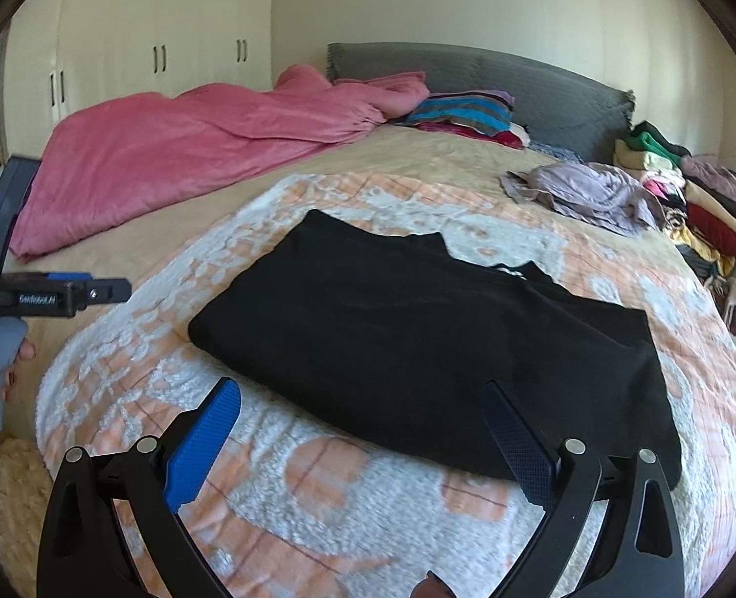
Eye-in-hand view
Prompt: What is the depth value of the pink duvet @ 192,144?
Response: 51.9 cm

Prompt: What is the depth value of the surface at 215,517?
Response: 12.5 cm

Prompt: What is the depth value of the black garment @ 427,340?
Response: 22.2 cm

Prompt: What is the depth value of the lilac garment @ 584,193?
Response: 57.2 cm

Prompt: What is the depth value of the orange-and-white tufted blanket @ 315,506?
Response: 14.0 cm

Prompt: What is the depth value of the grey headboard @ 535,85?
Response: 129.2 cm

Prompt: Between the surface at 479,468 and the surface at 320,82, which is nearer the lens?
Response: the surface at 479,468

